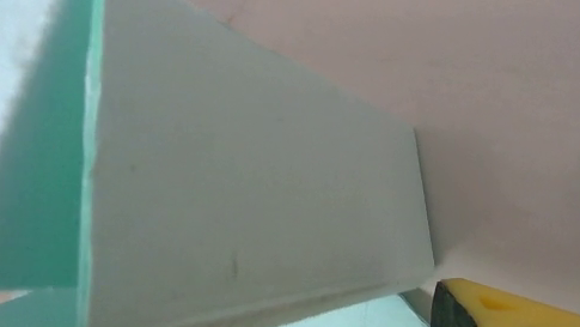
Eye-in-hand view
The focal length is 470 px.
Lining up the fingers on the paper box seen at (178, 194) means moving them 1.7 centimeters left and 4.2 centimeters up.
